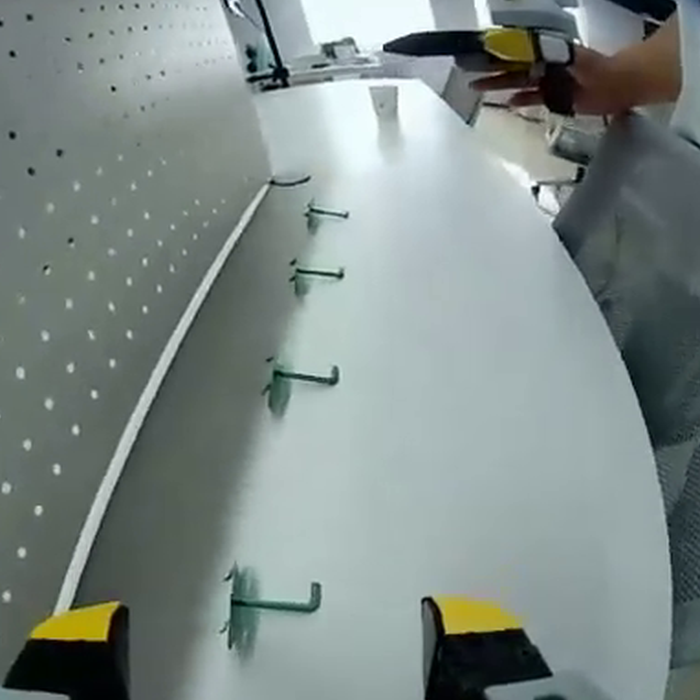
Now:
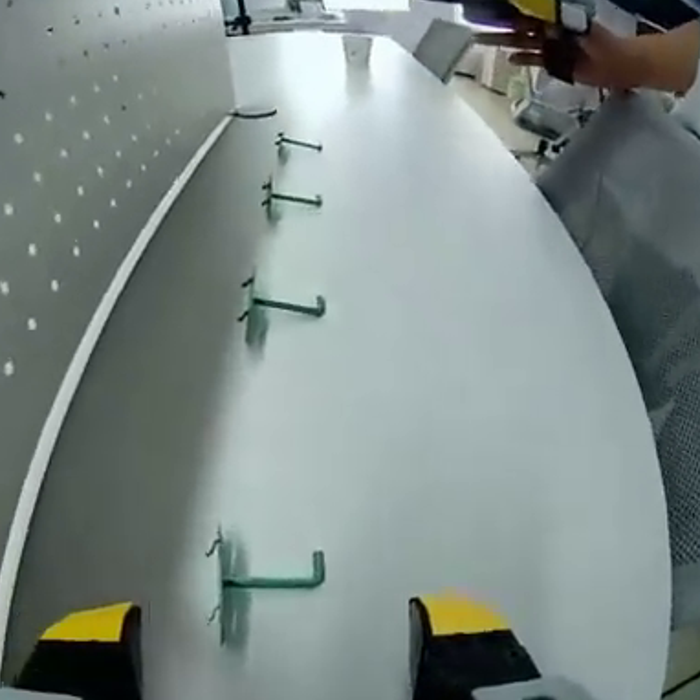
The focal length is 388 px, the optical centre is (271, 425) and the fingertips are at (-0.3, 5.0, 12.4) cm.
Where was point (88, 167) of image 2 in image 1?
[134, 260]
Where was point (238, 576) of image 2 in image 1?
[247, 598]
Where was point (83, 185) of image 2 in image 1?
[131, 277]
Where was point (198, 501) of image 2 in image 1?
[220, 545]
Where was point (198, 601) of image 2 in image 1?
[215, 623]
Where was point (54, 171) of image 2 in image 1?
[104, 267]
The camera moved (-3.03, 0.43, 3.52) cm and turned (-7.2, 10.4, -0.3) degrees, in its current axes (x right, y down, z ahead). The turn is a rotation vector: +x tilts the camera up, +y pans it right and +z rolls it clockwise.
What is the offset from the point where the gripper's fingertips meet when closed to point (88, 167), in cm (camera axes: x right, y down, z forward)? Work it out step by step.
Match in image 1: (134, 260)
Lens distortion: too large to triangulate
Depth by eye ≈ 16.7 cm
Right of the camera ≈ -10.4 cm
Down from the camera ≈ -14.7 cm
Offset = (right, down, depth) - fingertips = (-10.4, -14.7, 16.7) - (-0.3, 5.0, 12.4) = (-10.1, -19.7, 4.3) cm
Is that point where the fingertips would close? no
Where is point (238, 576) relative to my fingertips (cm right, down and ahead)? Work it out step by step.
Match in image 1: (247, 598)
Lens distortion: small
Corrected for the turn = (247, 598) rotated by (7.2, -10.4, 0.3) degrees = (177, 546)
Disparity in x = 177 - 238 = -61 px
Pixels from centre = 177 - 271 = -94 px
Depth = (focal length · move right - pixels from centre · move ahead) / disparity = (388 · (-3.03) - (-94) · 3.52) / (-61) = (-1175.64 - (-330.88)) / (-61) = -844.76 / (-61) = 13.8 cm
Right of the camera ≈ -1.3 cm
Down from the camera ≈ 5.7 cm
Offset = (right, down, depth) - fingertips = (-1.3, 5.7, 13.8) - (-0.3, 5.0, 12.4) = (-1.0, 0.7, 1.4) cm
Is that point where the fingertips would close? maybe
